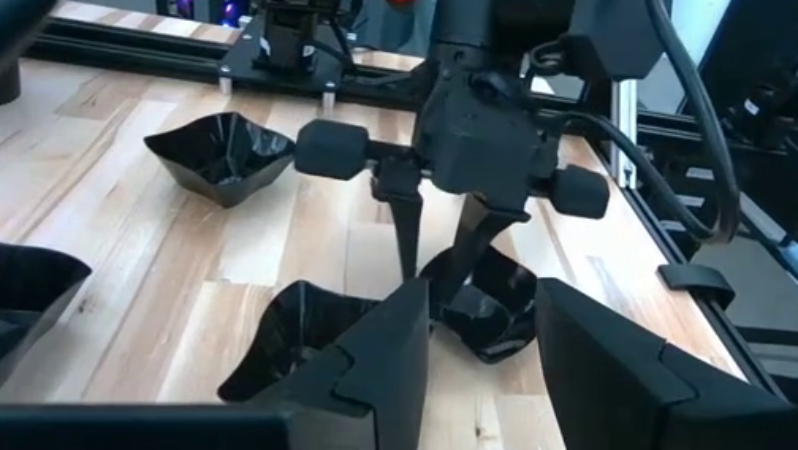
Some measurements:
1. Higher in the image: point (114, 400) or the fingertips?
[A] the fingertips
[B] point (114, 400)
A
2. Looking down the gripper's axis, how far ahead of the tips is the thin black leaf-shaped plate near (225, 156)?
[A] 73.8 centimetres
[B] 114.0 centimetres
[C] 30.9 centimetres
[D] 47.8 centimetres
C
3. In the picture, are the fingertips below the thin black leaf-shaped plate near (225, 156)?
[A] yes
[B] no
A
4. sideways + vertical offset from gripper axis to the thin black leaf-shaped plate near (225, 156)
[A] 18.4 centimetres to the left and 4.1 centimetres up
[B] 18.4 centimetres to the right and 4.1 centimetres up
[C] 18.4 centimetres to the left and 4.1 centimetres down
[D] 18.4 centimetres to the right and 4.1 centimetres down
C
